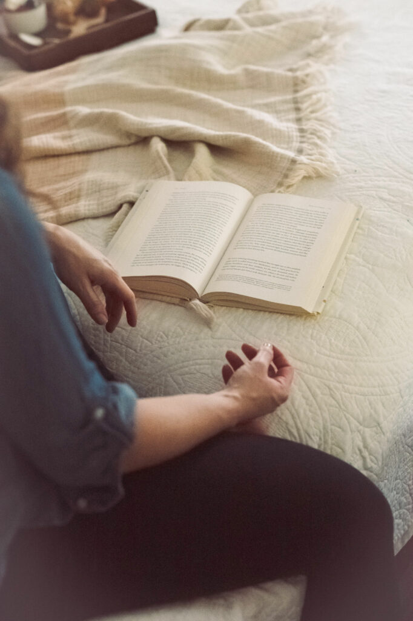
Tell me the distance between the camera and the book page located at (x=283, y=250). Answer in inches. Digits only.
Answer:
43.7
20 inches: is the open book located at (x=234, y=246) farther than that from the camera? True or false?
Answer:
True
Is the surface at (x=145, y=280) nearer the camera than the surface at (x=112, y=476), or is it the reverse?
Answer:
surface at (x=112, y=476)
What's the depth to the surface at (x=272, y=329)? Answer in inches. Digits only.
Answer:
41.4
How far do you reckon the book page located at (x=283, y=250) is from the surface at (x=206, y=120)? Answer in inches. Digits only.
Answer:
14.3
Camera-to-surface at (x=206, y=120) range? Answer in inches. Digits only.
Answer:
54.9
